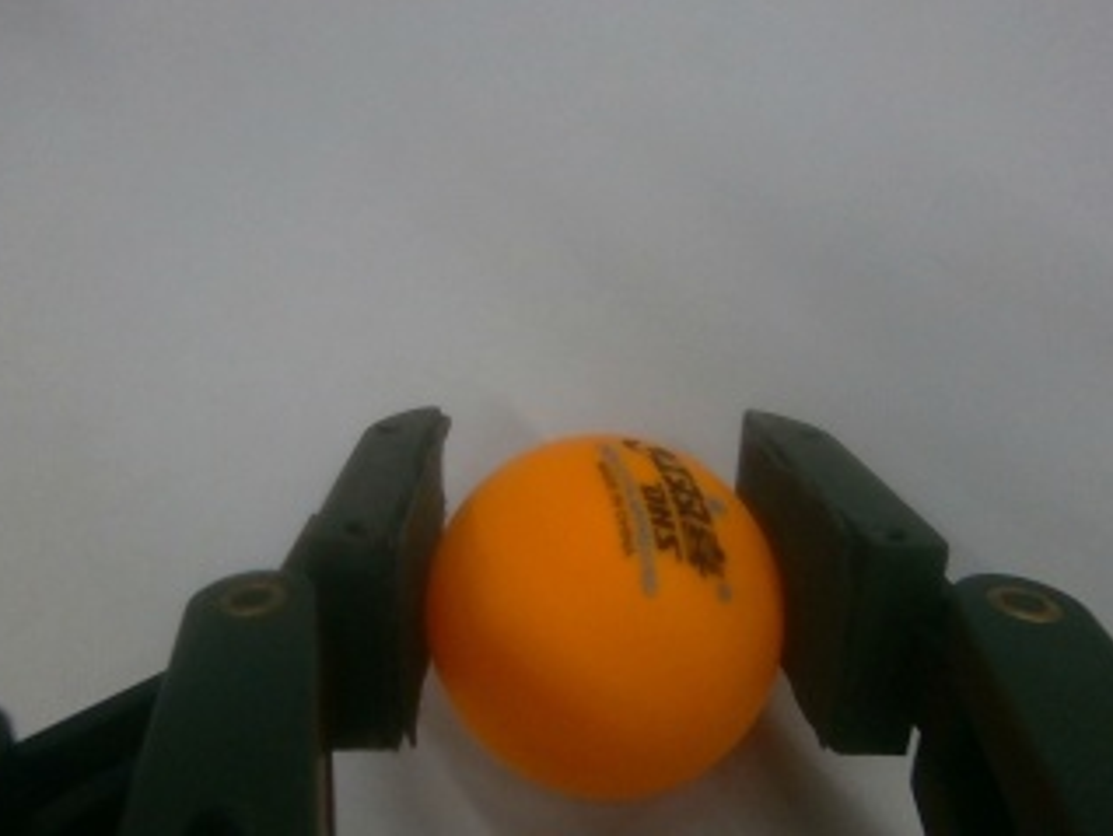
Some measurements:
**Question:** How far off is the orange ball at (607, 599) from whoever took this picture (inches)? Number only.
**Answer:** 2.4

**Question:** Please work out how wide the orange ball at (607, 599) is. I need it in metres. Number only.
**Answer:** 0.031

